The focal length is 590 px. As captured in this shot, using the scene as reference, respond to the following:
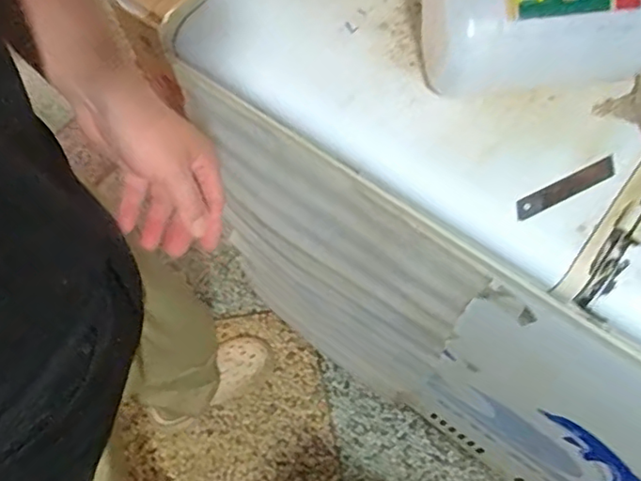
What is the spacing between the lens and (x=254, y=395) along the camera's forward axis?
1.297 metres

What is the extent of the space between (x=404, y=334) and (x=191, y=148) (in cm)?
48.7

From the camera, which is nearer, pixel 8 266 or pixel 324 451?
pixel 8 266

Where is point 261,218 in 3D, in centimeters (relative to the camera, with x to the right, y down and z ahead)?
(-8.4, -3.1, 82.2)

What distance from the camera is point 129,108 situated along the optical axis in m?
0.416

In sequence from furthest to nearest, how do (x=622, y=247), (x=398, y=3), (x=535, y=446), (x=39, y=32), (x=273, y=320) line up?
(x=273, y=320) → (x=535, y=446) → (x=398, y=3) → (x=622, y=247) → (x=39, y=32)

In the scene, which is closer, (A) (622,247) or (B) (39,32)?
(B) (39,32)

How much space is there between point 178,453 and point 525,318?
920 mm

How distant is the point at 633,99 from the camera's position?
49.6 centimetres

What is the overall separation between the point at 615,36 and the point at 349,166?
0.240 m

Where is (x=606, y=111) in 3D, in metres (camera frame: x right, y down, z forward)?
(0.243, -0.111, 0.516)

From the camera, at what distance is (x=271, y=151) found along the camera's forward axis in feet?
2.120

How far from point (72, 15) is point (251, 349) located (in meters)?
0.975

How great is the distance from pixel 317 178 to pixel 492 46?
0.227 metres

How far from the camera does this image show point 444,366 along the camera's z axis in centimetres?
83.9

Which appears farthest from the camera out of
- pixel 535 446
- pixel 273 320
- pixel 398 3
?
pixel 273 320

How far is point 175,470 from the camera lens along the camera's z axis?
1.226m

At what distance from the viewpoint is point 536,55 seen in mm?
468

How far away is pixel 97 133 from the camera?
429mm

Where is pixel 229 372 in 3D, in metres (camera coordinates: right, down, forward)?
(-0.198, 0.281, 1.277)

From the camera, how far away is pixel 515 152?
509 mm

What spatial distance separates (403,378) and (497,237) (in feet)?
1.867

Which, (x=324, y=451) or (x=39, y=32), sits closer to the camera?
(x=39, y=32)
